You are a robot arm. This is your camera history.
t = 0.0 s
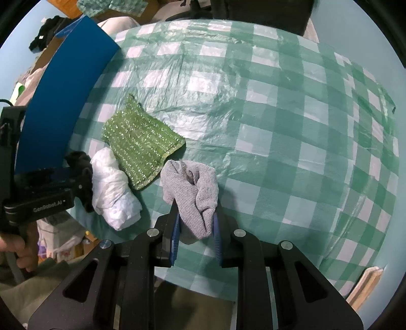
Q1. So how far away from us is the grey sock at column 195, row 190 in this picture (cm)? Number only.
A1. 10.8

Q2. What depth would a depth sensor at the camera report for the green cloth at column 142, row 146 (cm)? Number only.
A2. 16.4

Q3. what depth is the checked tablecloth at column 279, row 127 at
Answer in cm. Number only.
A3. 14.3

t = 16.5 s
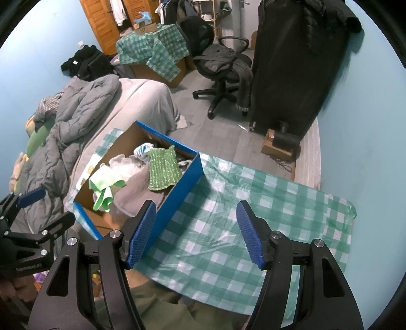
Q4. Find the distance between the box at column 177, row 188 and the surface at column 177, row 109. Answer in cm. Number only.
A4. 121.2

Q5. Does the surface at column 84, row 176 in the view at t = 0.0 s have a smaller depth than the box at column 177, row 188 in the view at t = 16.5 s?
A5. Yes.

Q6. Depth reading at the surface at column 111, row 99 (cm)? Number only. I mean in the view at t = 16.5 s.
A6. 98.4

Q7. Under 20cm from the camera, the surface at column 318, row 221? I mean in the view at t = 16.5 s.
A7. No.

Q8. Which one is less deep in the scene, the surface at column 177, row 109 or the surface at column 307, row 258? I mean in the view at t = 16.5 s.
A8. surface at column 307, row 258

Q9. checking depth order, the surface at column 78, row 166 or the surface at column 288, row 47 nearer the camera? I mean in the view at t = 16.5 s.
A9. surface at column 288, row 47

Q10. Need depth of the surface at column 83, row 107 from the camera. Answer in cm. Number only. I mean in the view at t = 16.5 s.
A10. 85.0

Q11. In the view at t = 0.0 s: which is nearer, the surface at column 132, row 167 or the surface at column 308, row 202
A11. surface at column 308, row 202

